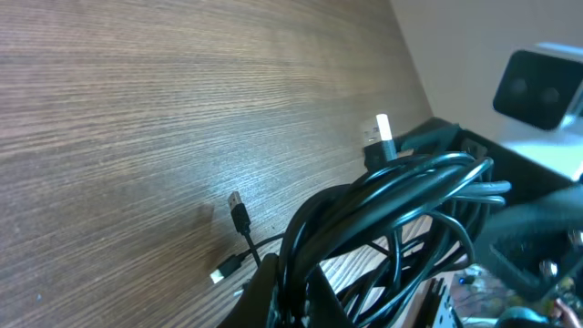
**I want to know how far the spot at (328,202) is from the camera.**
roughly 9.5 cm

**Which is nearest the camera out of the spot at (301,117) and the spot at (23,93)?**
the spot at (23,93)

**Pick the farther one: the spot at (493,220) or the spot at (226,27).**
the spot at (226,27)

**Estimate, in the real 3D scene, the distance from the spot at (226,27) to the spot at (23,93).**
roughly 18.8 cm

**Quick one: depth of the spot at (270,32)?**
roughly 35.2 cm

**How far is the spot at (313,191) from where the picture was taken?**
roughly 33.3 cm

